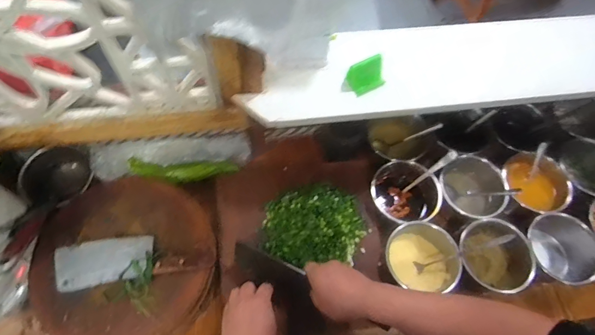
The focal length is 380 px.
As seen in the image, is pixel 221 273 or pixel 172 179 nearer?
pixel 221 273

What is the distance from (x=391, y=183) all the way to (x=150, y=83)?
19.72 inches

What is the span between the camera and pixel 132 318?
2.019 feet

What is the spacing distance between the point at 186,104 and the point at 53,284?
368 millimetres

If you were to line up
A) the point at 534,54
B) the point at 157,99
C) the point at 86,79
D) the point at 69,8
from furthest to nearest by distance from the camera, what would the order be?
1. the point at 534,54
2. the point at 157,99
3. the point at 86,79
4. the point at 69,8

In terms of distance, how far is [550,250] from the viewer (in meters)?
0.781

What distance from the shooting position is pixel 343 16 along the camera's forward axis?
2.132 meters

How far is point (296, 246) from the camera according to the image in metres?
0.696

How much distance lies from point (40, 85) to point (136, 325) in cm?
40.5

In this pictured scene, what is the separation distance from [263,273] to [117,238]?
0.262m

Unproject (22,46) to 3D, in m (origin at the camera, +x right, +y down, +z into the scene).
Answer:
(-0.364, -0.159, 0.501)

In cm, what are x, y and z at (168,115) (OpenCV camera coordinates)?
(-23.2, -9.3, 68.1)

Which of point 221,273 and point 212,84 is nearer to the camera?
point 212,84

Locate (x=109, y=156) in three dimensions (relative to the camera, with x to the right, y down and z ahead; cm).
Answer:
(-37.4, -2.2, 75.6)

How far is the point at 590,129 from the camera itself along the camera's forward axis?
875 millimetres

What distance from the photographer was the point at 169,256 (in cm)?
64.4

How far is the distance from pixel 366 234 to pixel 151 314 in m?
0.406

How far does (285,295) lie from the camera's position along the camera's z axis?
662 millimetres

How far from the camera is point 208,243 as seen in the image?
0.674 m

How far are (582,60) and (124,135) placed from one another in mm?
1132

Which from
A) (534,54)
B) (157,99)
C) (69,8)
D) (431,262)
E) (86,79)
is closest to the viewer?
(69,8)

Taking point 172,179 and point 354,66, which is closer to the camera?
point 354,66

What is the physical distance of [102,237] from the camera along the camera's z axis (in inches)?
25.96
